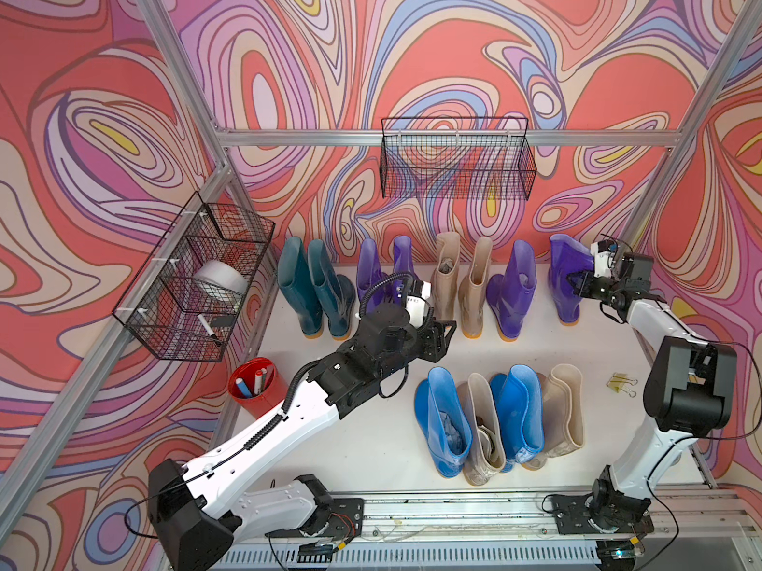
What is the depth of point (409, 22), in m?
0.756
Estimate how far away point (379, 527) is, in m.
0.740
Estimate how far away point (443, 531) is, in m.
0.739
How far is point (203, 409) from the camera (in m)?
0.875
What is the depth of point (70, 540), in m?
0.548
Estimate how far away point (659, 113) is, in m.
0.890
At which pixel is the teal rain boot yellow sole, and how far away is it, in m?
(299, 289), 0.834 m
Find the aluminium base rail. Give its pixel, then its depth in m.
(410, 532), 0.738 m
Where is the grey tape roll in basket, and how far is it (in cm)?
(223, 280), 74.5 cm
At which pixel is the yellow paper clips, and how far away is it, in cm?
(622, 379), 93.2 cm
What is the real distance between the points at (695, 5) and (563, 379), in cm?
81.6
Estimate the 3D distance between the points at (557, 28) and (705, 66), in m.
0.362
